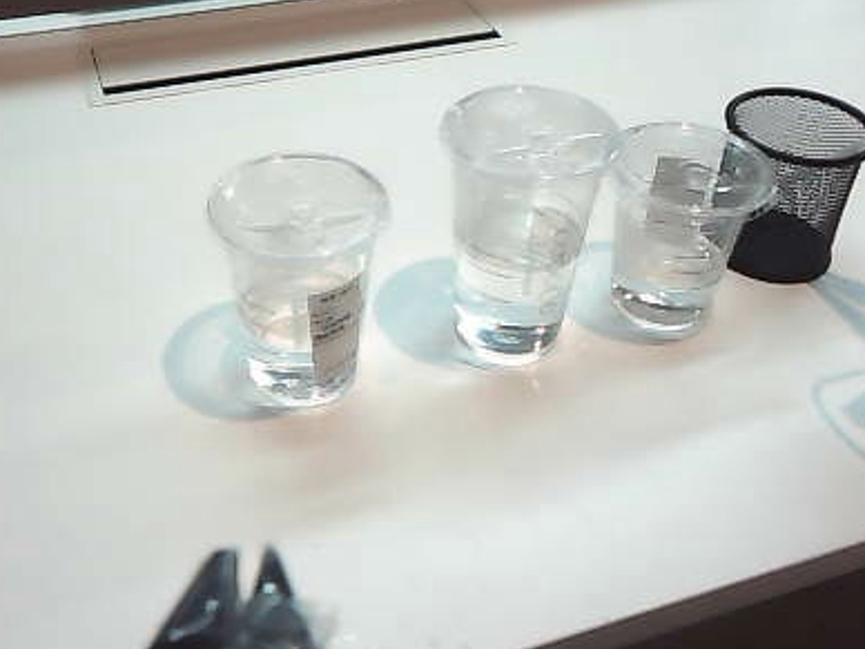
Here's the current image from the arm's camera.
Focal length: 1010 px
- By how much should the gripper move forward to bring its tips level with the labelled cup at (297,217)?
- approx. 383 millimetres
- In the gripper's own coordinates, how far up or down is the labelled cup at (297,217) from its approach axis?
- down: 188 millimetres
